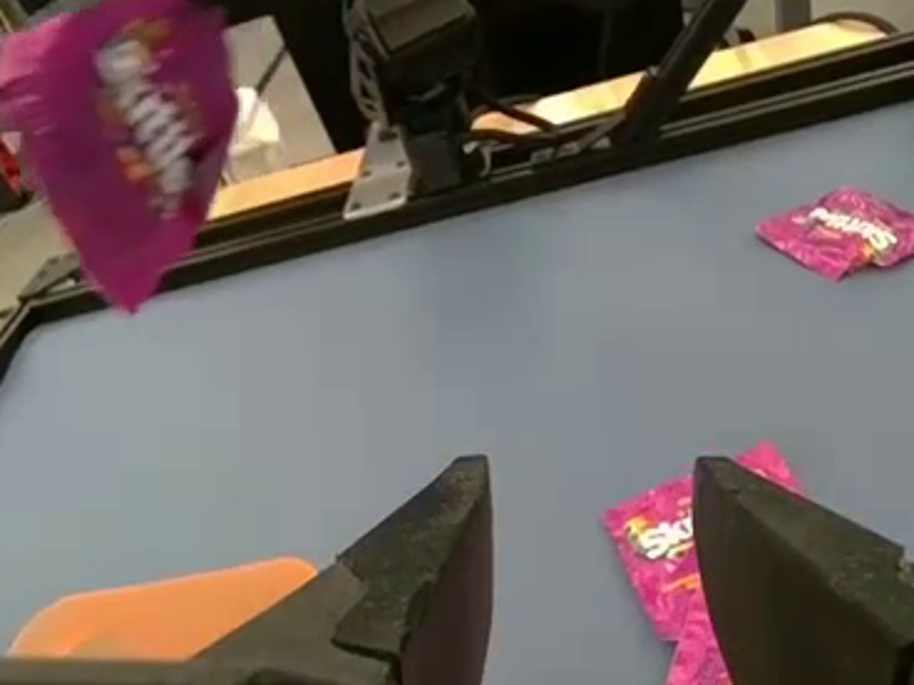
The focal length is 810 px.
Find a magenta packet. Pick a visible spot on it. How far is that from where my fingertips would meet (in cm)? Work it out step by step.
Where the fingertips would meet: pixel (597, 508), depth ≈ 11.0 cm
Magenta packet: pixel (110, 90), depth ≈ 19.8 cm
Ahead = object depth − fingertip depth = 19.8 − 11.0 = 8.8 cm
Right of the fingertips ≈ -11.2 cm
Down from the fingertips ≈ -8.8 cm
Distance = √(ahead² + right² + down²) = √(8.8² + (-11.2)² + (-8.8)²) = 16.7 cm
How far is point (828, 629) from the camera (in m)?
0.070
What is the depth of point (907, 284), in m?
0.413
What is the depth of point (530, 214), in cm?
57.5
